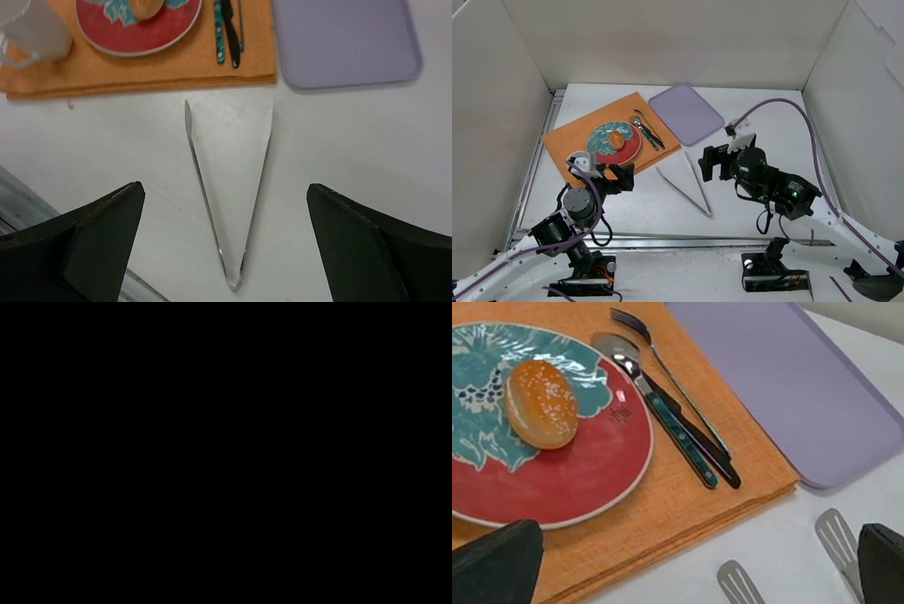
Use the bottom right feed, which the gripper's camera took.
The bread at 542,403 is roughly 6 centimeters across.
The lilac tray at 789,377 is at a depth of 64 centimeters.
